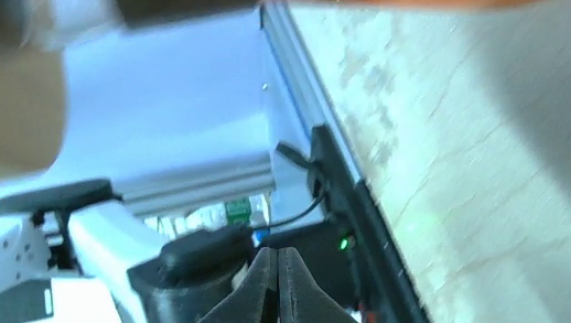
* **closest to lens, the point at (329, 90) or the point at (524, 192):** point at (524, 192)
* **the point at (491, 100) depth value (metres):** 0.159
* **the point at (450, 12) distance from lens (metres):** 0.173
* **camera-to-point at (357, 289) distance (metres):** 0.295
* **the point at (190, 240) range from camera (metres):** 0.284
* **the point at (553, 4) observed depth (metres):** 0.126
